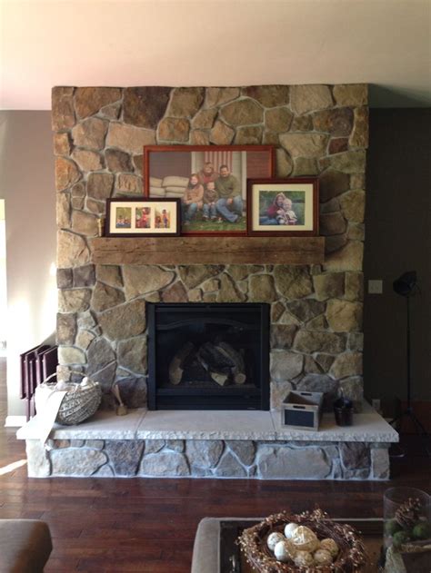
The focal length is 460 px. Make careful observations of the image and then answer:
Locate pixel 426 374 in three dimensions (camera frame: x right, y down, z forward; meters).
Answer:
(1.60, 0.67, 3.48)

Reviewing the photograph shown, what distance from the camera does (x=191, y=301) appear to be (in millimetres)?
3061

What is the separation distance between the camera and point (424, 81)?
2.91 m

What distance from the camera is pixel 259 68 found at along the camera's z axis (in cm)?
272

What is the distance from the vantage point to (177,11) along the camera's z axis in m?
2.10

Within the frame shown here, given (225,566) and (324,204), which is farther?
(324,204)

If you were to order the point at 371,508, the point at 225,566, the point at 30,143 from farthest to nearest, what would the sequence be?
the point at 30,143, the point at 371,508, the point at 225,566

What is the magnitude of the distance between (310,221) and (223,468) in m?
1.62

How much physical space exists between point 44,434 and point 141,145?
190 cm

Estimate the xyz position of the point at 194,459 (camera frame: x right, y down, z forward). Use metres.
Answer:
(-0.13, 1.04, 2.76)

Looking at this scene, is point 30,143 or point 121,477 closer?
point 121,477

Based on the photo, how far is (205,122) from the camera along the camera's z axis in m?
3.00

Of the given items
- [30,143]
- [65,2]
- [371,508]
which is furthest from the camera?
[30,143]

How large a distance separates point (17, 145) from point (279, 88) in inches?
79.1

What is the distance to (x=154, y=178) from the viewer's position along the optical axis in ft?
9.89

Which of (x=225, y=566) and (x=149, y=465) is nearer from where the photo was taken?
(x=225, y=566)

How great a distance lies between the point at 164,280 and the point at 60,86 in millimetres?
1428

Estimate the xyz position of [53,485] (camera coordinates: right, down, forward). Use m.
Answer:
(-0.95, 1.17, 2.69)

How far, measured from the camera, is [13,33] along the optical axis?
2.32m

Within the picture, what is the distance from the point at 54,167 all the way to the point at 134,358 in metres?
1.62

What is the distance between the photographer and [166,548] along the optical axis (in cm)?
211

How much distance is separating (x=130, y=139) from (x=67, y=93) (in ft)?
1.66

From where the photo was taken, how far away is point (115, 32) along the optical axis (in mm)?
2293
